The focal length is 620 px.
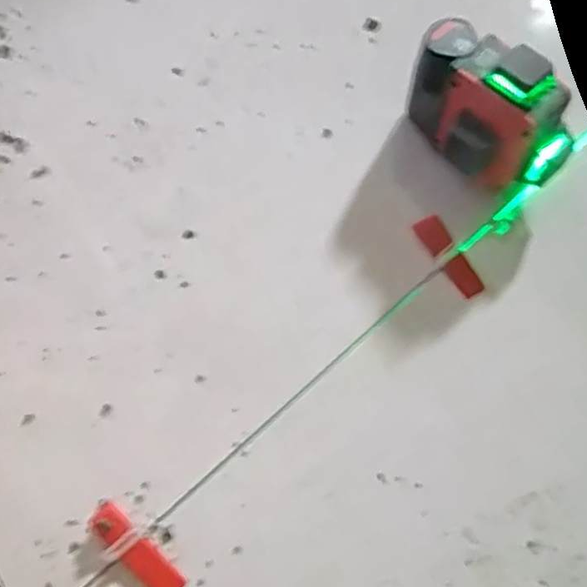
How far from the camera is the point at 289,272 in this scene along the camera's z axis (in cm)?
55.4

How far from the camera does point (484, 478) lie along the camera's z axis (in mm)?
485

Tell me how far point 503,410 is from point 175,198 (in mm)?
351

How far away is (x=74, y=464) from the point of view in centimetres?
48.8

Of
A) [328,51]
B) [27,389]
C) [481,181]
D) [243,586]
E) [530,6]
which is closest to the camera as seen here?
[243,586]

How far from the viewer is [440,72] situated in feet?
1.784

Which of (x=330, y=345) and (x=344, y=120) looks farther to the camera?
(x=344, y=120)

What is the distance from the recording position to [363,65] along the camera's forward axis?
660 mm

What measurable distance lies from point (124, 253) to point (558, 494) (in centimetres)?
41.4

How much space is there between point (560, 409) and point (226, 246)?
318 mm

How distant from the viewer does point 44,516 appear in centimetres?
47.0

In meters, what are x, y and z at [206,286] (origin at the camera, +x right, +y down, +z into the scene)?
(-0.077, -0.006, 0.553)

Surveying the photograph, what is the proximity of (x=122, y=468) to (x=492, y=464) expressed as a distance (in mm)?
291

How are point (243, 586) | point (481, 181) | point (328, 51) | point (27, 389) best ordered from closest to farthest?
1. point (243, 586)
2. point (27, 389)
3. point (481, 181)
4. point (328, 51)

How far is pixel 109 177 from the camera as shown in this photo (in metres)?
0.601

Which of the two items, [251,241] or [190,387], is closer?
[190,387]

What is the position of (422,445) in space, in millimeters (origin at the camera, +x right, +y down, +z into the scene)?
(103, 121, 495)

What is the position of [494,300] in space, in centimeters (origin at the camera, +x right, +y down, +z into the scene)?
(17.4, 0.6, 54.1)

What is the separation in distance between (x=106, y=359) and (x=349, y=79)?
0.376 m

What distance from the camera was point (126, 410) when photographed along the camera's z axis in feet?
1.662

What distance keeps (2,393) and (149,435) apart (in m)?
0.131

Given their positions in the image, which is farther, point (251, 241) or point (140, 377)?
point (251, 241)

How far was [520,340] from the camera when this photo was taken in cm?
52.8
